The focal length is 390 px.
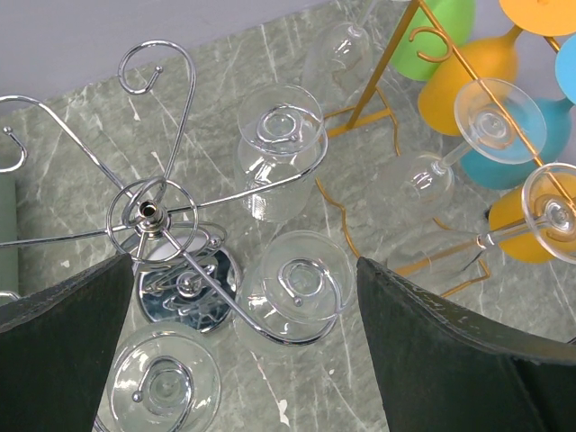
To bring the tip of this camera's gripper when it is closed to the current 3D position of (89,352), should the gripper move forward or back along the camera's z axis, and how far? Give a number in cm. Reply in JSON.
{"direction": "back", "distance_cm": 4.0}

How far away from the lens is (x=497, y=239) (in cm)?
34.3

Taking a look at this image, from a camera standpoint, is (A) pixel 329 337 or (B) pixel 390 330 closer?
(B) pixel 390 330

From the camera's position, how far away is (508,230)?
31.7 cm

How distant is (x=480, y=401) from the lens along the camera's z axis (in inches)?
2.71

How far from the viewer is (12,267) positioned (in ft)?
1.568

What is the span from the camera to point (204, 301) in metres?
0.523

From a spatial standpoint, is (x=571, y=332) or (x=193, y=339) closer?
(x=193, y=339)

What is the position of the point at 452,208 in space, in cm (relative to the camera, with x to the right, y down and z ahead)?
(26.4, -1.2, 64.7)

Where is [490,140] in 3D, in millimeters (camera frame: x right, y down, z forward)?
(142, -53, 284)

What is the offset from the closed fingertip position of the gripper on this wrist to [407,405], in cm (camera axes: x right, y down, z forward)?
(4.7, 3.0, -4.8)

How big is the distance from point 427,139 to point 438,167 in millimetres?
342

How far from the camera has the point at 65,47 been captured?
21.29 inches

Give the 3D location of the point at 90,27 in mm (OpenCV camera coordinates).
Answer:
(-284, -272, 536)

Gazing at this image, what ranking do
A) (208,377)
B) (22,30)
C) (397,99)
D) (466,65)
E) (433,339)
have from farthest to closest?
(397,99), (22,30), (466,65), (208,377), (433,339)

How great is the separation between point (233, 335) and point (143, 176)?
0.273 metres

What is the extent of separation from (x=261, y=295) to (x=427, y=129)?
566mm

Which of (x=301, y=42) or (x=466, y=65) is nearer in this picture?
(x=466, y=65)

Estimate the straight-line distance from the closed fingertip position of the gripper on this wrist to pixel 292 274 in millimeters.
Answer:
83

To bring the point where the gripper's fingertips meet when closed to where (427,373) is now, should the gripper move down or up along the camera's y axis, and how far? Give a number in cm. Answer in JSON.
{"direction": "down", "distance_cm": 1.7}

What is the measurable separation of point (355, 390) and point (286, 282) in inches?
14.90

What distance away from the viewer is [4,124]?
0.573 metres

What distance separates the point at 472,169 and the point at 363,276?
0.354 m

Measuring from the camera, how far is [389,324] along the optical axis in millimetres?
114

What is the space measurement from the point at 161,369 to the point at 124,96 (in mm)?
543

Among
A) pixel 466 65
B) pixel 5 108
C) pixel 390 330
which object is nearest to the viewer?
pixel 390 330

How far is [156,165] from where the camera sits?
59.1cm
